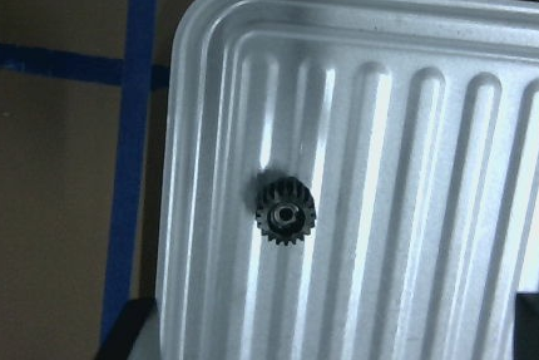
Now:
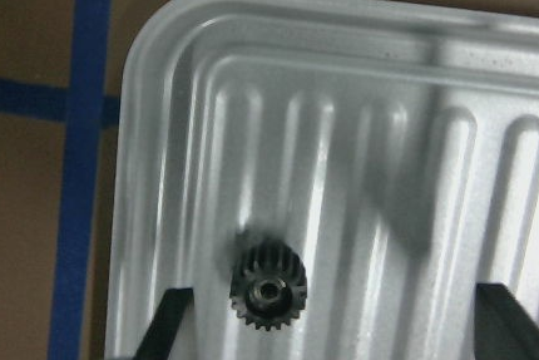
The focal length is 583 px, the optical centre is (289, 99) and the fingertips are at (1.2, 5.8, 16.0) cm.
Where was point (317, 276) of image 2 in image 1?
[322, 205]
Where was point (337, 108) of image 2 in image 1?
[338, 70]
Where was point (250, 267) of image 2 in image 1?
[271, 195]
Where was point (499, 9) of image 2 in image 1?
out of view
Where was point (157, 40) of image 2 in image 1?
[197, 19]
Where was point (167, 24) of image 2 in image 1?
[205, 6]
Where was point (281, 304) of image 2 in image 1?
[295, 224]
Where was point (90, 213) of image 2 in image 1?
[141, 159]
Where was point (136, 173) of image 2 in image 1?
[180, 126]
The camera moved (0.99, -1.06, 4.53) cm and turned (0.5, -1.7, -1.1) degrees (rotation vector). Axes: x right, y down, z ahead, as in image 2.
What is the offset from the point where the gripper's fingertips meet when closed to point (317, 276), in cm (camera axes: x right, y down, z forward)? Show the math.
Same point in image 1: (322, 205)
Lens distortion: small
With the camera's turn undone = (322, 205) rotated by (-0.5, 1.7, 1.1) degrees = (337, 211)
Shift in y = 211 - 276 = -65 px
Pixels from centre = 211 - 99 = 112 px
Depth = (focal length · move down - pixels from centre · move ahead) / shift = (583 · (-1.06) - 112 · 4.53) / (-65) = (-617.98 - 507.36) / (-65) = -1125.34 / (-65) = 17.3 cm
Right of the camera = (x - centre x) · depth / focal length = (317 - 289) · 17.3 / 583 = 0.8 cm
Down from the camera = (y - centre y) · depth / focal length = (276 - 99) · 17.3 / 583 = 5.3 cm
Offset = (right, down, depth) - fingertips = (0.8, 5.3, 17.3) - (1.2, 5.8, 16.0) = (-0.4, -0.5, 1.3) cm
Between the fingers? maybe
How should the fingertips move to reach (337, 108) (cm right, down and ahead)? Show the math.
Same point in image 1: (338, 70)
Lens distortion: small
With the camera's turn undone = (338, 70) rotated by (-0.5, 1.7, 1.1) degrees = (356, 76)
Shift in y = 76 - 108 = -32 px
Pixels from centre = 76 - 99 = -23 px
Depth = (focal length · move down - pixels from centre · move ahead) / shift = (583 · (-1.06) - (-23) · 4.53) / (-32) = (-617.98 - (-104.19)) / (-32) = -513.79 / (-32) = 16.1 cm
Right of the camera = (x - centre x) · depth / focal length = (337 - 289) · 16.1 / 583 = 1.3 cm
Down from the camera = (y - centre y) · depth / focal length = (108 - 99) · 16.1 / 583 = 0.2 cm
Offset = (right, down, depth) - fingertips = (1.3, 0.2, 16.1) - (1.2, 5.8, 16.0) = (0.1, -5.6, 0.1) cm
Between the fingers? no
